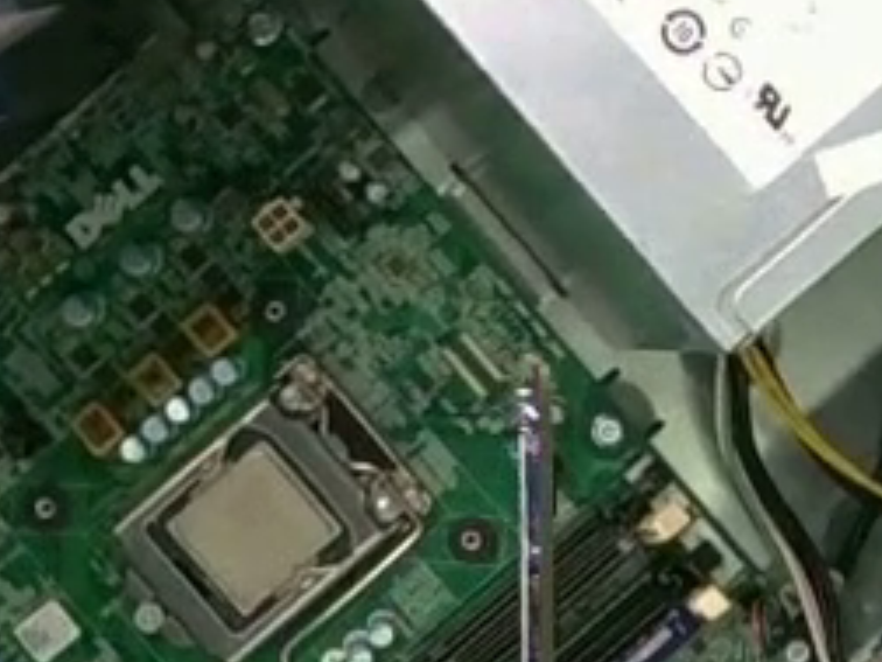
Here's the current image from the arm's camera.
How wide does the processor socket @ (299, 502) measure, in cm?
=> around 6.6 cm
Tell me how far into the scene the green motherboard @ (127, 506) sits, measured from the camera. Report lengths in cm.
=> around 34.1 cm
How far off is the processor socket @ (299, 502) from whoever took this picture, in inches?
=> around 13.3 in
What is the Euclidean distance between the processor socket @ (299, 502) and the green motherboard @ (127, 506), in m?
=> around 0.043 m
